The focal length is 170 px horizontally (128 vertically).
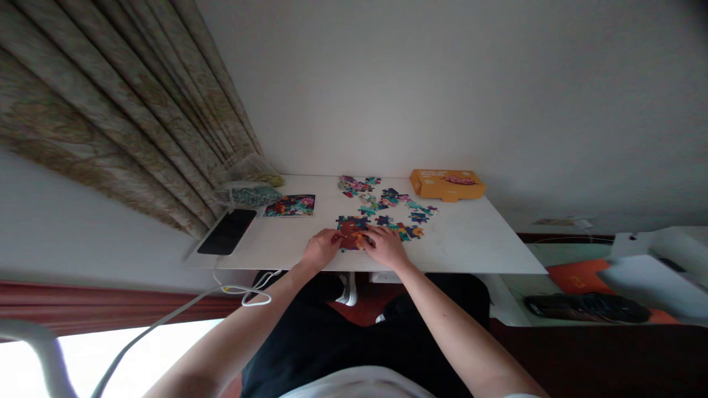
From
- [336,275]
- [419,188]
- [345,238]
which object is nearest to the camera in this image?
[345,238]

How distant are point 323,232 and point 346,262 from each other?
12.1 cm

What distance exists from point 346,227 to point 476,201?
19.24 inches

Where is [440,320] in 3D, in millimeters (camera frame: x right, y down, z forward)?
(158, 283, 304)

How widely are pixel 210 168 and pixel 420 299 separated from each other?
638 mm

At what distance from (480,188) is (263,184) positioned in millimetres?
726

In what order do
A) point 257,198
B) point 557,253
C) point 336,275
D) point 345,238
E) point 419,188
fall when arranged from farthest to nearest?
1. point 336,275
2. point 557,253
3. point 419,188
4. point 257,198
5. point 345,238

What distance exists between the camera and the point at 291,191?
618 mm

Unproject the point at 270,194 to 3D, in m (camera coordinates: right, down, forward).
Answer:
(-0.266, -0.021, 0.567)

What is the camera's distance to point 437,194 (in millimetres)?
615

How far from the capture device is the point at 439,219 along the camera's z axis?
0.553 meters

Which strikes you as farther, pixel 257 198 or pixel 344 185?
pixel 344 185

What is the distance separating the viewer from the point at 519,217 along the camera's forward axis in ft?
3.454

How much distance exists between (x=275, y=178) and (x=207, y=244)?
32.7cm

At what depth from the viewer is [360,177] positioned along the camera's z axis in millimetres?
701

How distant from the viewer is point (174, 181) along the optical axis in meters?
0.345

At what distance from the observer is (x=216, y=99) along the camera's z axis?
1.348 feet

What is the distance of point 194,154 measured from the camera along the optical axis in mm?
384

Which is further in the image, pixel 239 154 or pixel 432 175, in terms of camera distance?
pixel 432 175

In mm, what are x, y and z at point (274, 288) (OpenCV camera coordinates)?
(-141, 218, 319)

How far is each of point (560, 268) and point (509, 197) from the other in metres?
0.480

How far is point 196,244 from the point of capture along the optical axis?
462 millimetres
